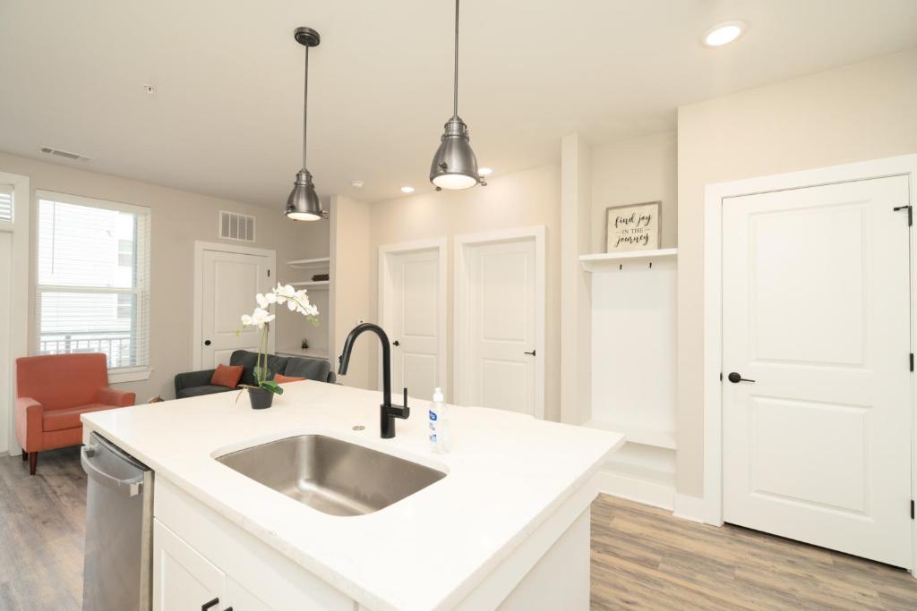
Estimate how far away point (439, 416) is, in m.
1.275
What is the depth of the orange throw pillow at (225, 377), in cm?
482.4
